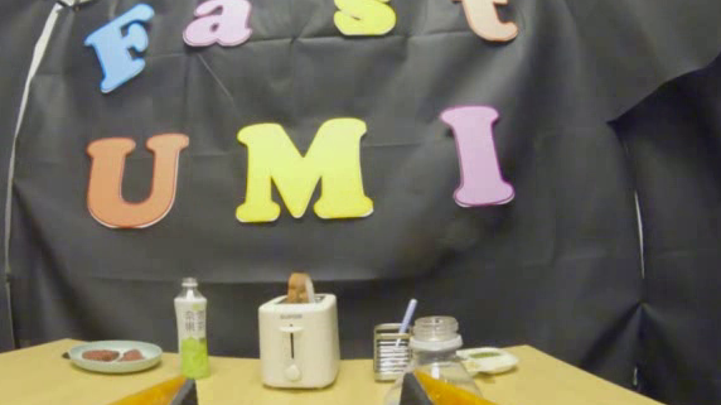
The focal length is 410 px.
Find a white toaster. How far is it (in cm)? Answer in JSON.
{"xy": [298, 341], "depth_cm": 63.8}
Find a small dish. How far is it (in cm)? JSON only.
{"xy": [488, 361], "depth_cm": 65.2}
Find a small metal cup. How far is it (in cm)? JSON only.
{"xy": [390, 352], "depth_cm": 67.5}
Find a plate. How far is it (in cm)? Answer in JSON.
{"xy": [115, 356], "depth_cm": 73.2}
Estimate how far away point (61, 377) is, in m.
0.584
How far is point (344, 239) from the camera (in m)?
0.972
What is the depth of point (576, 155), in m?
0.855
